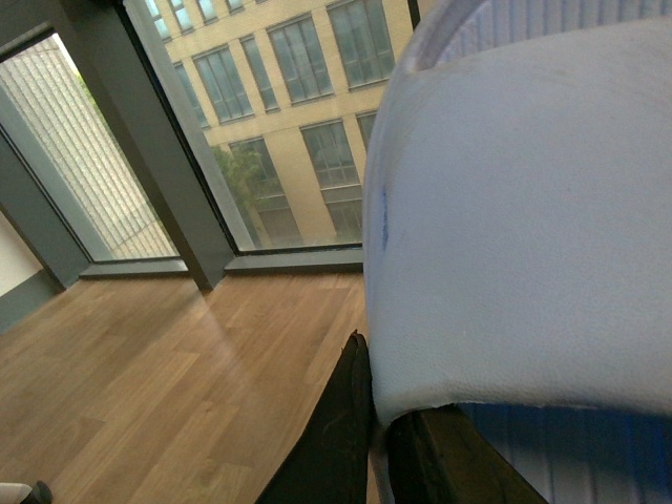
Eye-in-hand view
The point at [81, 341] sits 1458 millimeters from the camera.
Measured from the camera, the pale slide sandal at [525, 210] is 73 millimeters away.
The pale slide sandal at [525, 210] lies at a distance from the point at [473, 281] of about 16 millimeters.
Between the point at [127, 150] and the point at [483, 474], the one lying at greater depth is the point at [127, 150].
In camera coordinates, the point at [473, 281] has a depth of 72 millimeters.
